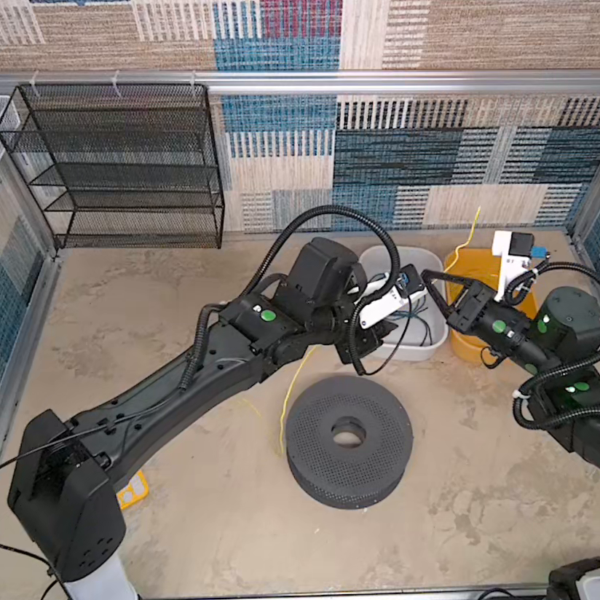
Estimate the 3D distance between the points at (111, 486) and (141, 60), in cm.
76.5
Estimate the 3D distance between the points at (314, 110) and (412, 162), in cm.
24.3
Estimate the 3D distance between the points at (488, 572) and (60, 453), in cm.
64.0
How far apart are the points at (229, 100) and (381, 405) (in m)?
0.614
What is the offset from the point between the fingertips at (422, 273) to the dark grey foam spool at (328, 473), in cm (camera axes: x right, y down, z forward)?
-12.6, 29.7, 6.4
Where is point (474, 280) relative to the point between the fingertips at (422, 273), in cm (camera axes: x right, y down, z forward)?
5.4, 1.1, -5.4
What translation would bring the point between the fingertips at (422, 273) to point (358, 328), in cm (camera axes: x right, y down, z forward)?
-9.7, 7.1, -7.4
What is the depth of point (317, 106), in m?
1.045
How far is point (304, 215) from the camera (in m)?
0.620
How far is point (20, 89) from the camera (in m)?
0.945
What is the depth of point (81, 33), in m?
0.910
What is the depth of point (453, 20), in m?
0.919
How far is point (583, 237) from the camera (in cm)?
127.3
